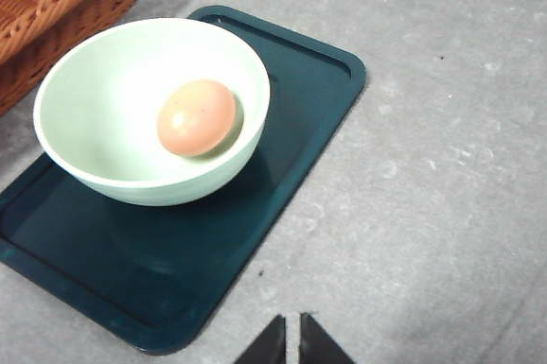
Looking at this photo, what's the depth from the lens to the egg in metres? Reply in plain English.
Depth: 0.264 meters.
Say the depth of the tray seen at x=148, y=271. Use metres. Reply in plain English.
Estimated at 0.256 meters.
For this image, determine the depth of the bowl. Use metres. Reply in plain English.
About 0.275 meters.
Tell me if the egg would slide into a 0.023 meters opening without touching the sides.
No
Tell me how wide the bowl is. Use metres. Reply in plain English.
Something like 0.126 meters.
